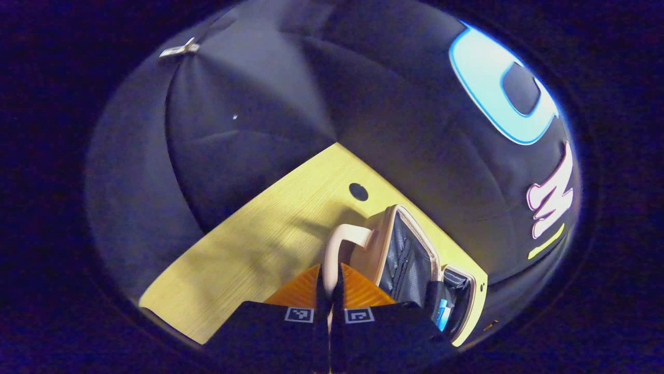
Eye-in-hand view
From where the picture was taken, the surface at (437, 128) is about two hundred seventy-seven millimetres away.
The camera is separated from the surface at (273, 193) by two hundred ninety-four millimetres.
The range from the camera to the surface at (364, 157) is four hundred ninety millimetres.
Between the surface at (454, 143) and the surface at (465, 216), the nearer to the camera turns out to be the surface at (454, 143).
The distance between the lens and the surface at (295, 205) is three hundred millimetres.
